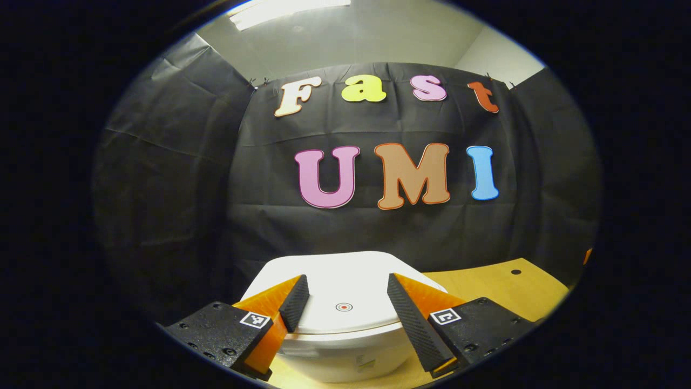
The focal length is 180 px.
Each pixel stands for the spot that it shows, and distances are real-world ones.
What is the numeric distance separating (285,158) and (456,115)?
85.0cm

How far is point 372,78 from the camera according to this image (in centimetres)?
70.8

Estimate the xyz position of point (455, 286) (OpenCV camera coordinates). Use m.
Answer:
(0.384, 0.356, 0.422)

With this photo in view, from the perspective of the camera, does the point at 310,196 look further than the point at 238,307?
Yes

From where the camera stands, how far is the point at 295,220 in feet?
2.466

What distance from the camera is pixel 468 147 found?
58.6 cm

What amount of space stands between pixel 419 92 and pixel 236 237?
1.310 m

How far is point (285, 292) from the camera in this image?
107mm

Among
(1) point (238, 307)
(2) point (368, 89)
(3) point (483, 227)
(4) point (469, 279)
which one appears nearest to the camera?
(1) point (238, 307)

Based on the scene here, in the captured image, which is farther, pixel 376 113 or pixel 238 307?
pixel 376 113

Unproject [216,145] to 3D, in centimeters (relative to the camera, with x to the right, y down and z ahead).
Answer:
(-66.0, -29.4, 65.8)

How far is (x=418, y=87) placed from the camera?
0.649 metres

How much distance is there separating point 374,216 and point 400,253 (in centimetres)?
21.5

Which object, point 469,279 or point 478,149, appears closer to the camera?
point 469,279

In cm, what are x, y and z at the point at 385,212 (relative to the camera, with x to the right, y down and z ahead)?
(16.4, 7.8, 67.6)

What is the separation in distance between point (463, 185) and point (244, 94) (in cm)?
134.0

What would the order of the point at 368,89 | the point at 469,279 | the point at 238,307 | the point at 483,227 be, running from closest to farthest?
the point at 238,307, the point at 469,279, the point at 483,227, the point at 368,89

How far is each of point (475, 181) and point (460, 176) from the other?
0.080 meters

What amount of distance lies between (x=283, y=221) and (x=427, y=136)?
78.2cm

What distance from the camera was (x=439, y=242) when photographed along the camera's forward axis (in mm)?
634

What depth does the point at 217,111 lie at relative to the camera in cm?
59.8

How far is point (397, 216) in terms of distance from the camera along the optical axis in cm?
66.7

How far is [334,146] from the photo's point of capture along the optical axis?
2.312ft
